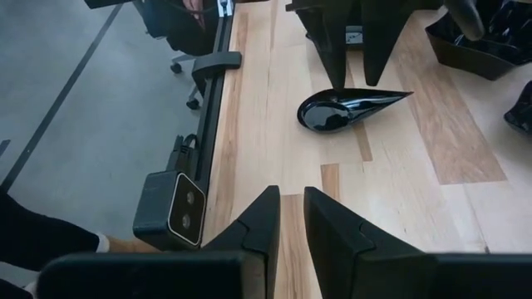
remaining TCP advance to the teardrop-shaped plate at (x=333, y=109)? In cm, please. About 15.6 centimetres.
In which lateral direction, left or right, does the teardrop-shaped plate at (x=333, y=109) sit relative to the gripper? Right.
